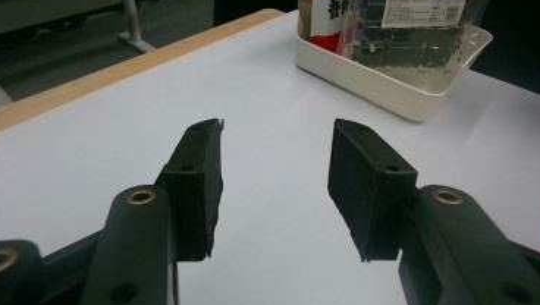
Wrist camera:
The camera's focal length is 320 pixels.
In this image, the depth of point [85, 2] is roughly 1.6 m.
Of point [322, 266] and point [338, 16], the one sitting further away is point [338, 16].
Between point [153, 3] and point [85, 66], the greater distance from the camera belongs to point [153, 3].
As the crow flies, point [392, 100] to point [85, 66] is 1.7 m.
